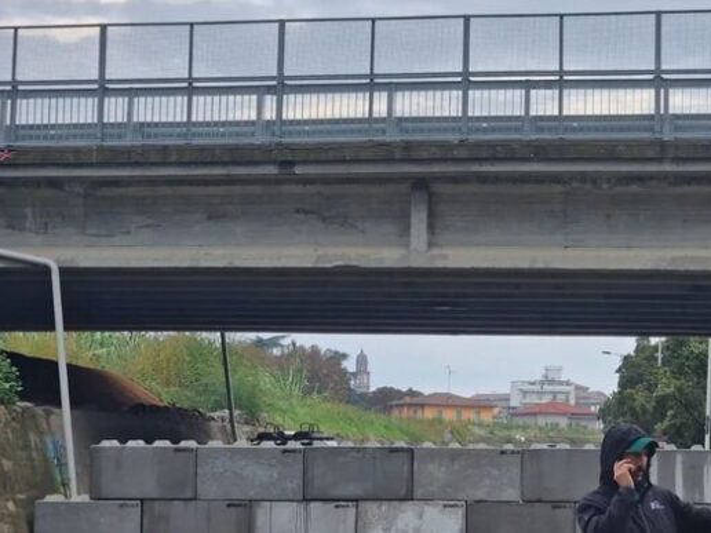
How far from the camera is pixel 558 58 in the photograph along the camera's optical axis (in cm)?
2150

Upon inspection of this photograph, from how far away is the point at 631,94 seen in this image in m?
21.1

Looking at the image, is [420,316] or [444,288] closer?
[444,288]

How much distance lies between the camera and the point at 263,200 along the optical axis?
21.9 m

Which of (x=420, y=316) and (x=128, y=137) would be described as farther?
(x=420, y=316)

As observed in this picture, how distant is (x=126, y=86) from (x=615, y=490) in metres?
16.5

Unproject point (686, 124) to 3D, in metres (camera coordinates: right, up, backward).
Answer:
(4.48, 1.92, -20.79)

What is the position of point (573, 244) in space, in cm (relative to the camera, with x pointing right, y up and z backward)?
(299, 30, -2106)

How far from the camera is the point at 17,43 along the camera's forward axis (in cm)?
2352

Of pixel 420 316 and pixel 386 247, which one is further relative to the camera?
pixel 420 316

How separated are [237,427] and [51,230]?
75.8ft

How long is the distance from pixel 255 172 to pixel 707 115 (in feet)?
20.4

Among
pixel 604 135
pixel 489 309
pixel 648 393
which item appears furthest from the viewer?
pixel 648 393

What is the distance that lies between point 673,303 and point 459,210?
5955mm

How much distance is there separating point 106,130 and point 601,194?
7.09m

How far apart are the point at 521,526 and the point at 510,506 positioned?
293mm

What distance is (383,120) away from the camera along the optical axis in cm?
2142

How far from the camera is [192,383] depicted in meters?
51.5

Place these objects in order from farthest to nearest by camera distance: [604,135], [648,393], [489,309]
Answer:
[648,393]
[489,309]
[604,135]

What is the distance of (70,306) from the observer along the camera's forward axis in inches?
1083

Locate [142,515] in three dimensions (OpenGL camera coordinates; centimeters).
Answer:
(-269, -315, -1949)

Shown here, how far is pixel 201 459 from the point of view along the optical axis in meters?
19.6

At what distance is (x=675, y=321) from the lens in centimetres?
2872
